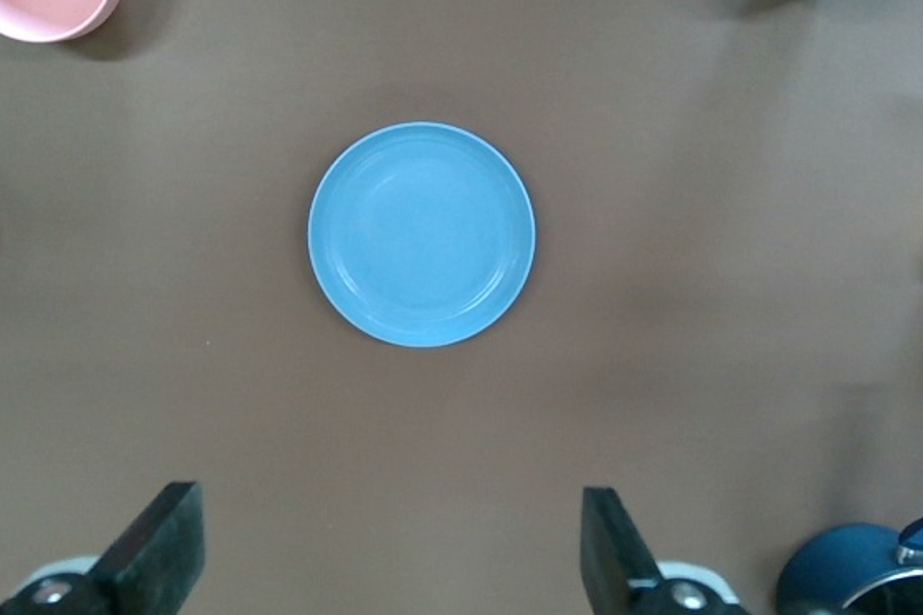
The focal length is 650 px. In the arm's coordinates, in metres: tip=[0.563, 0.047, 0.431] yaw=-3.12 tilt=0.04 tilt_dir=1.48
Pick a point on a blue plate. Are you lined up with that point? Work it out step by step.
Blue plate: at (422, 234)
Going straight down, the gripper lands at: (426, 259)
Offset right in the picture ≈ -0.004 m
Offset up in the picture ≈ 0.023 m
Picture right, in the arm's axes = (cos(yaw), sin(yaw)) = (cos(-3.12), sin(-3.12)) = (-1.000, -0.022)
Picture up, in the arm's axes = (-sin(yaw), cos(yaw)) = (0.022, -1.000)
Move = offset right · picture right + offset up · picture up = -0.004 · (-1.000, -0.022) + 0.023 · (0.022, -1.000) = (0.005, -0.023) m
New position = tip + move = (0.563, 0.047) + (0.005, -0.023) = (0.568, 0.024) m
Distance to move = √(0.005² + (-0.023)²) = 0.024 m
Lined up (within 0.02 m)? 0.024 ≥ 0.02, so no
